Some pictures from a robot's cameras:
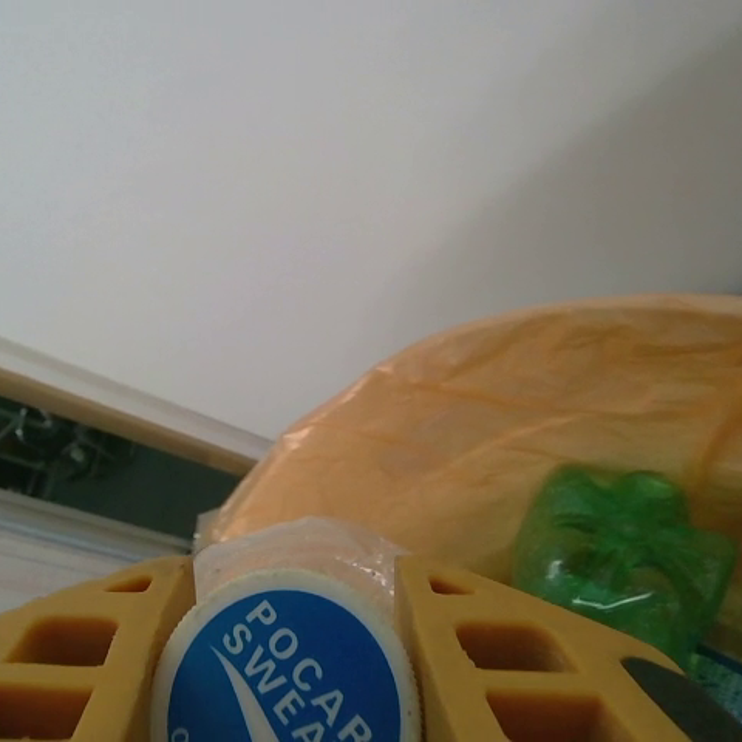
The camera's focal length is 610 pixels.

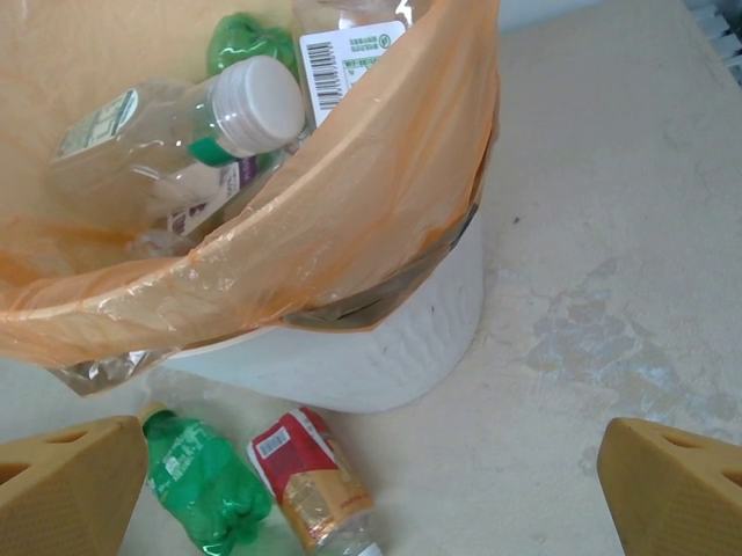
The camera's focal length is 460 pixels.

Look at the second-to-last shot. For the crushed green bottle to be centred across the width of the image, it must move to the left.
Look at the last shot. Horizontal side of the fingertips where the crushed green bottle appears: left
